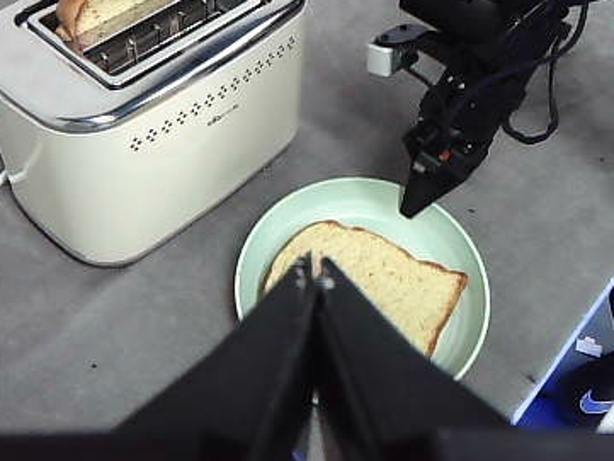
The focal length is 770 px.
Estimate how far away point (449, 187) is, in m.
0.626
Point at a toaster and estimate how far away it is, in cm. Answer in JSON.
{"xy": [125, 135], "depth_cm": 52.1}
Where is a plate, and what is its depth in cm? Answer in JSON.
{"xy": [356, 201], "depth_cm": 67.9}
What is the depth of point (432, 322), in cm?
59.8
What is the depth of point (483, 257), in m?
0.663
